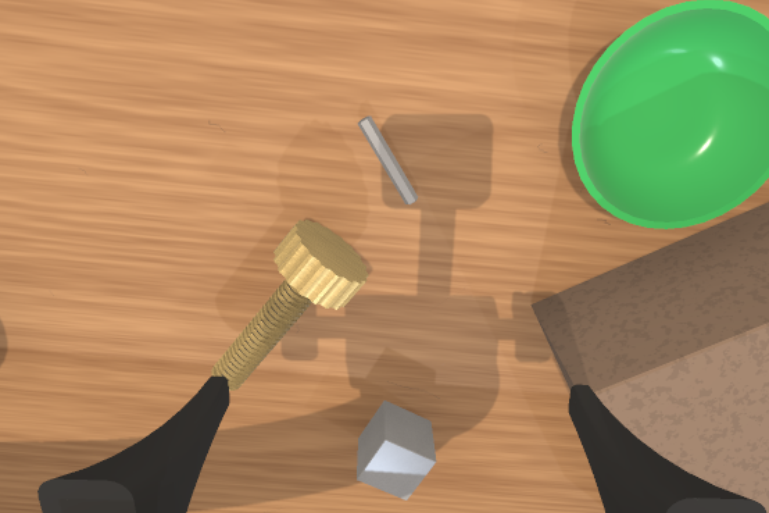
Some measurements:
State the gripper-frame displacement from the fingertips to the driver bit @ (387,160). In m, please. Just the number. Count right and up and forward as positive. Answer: [-0.006, 0.038, 0.104]
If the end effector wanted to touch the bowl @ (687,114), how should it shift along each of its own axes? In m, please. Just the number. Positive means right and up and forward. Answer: [0.119, 0.057, 0.111]
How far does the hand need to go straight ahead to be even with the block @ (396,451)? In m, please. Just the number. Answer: 0.084
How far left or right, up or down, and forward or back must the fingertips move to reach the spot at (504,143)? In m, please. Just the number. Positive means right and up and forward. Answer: [0.044, 0.044, 0.112]
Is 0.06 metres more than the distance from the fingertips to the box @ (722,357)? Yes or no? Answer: no
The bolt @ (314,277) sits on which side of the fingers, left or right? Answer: left
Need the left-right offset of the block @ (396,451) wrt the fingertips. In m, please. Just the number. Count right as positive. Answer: -0.001
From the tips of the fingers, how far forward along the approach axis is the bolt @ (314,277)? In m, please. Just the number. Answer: 0.071
